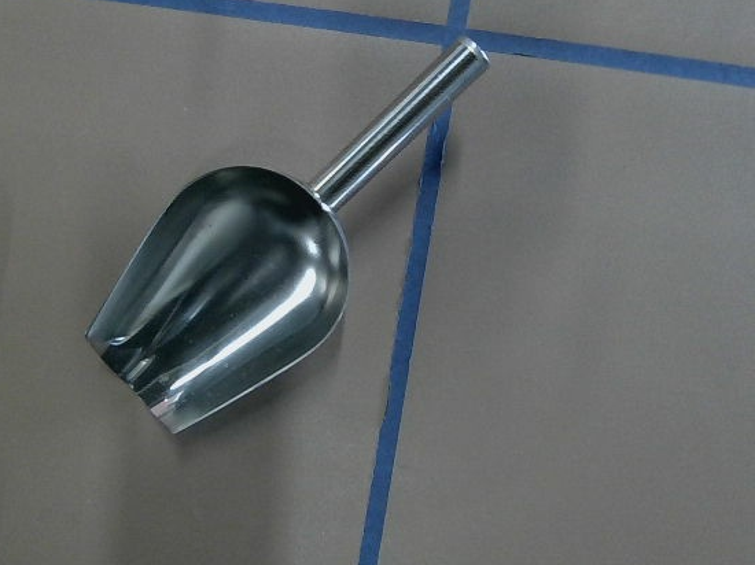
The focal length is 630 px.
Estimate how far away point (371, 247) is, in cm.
31.3
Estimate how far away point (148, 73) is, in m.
0.31
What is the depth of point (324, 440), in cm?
31.9
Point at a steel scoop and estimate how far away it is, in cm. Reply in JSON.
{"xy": [231, 290], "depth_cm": 29.1}
